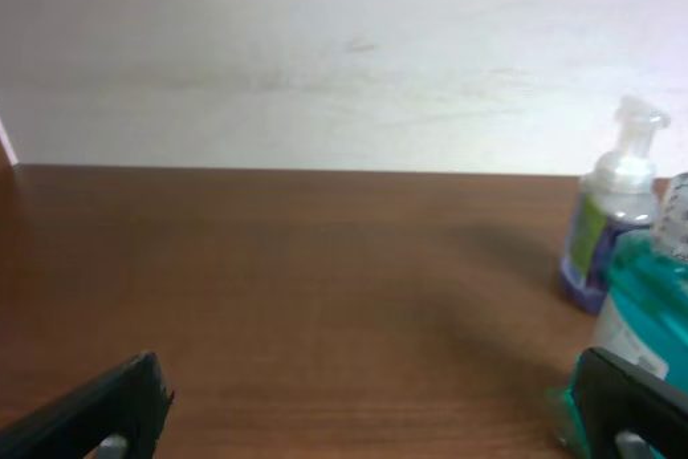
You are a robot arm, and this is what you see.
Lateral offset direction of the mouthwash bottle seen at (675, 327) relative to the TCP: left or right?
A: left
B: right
B
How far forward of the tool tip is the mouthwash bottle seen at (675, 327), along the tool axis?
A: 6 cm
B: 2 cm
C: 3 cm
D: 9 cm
D
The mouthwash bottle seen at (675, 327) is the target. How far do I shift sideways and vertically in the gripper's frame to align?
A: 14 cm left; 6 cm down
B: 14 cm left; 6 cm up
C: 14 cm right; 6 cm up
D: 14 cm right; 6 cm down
D
